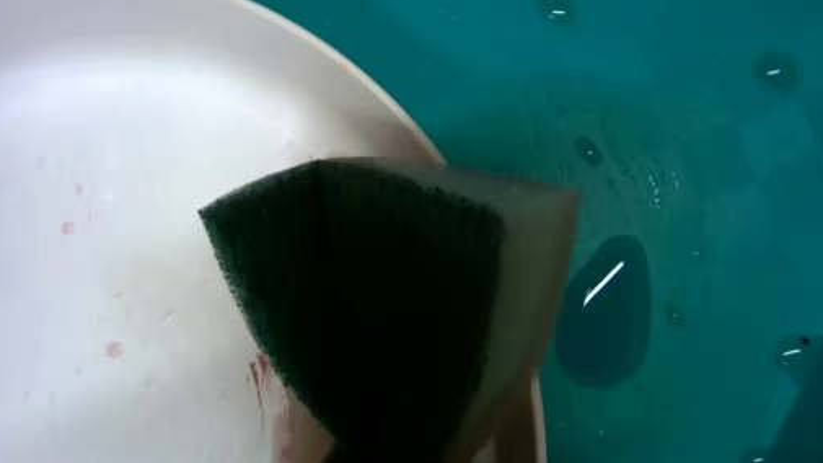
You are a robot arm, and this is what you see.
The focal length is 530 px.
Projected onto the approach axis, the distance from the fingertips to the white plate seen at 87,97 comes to 2.0 in.
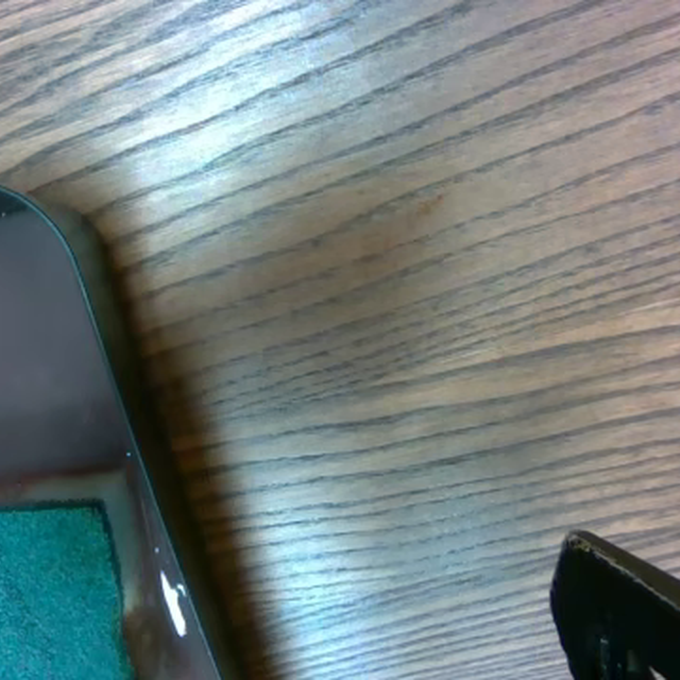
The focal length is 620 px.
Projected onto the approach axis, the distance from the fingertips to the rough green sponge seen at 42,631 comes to 2.0 in.
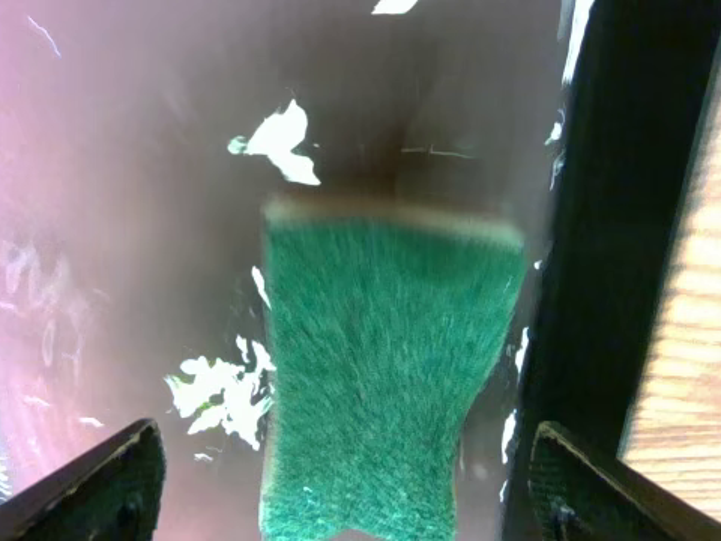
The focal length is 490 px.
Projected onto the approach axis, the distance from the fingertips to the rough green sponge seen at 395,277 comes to 0.8 in.
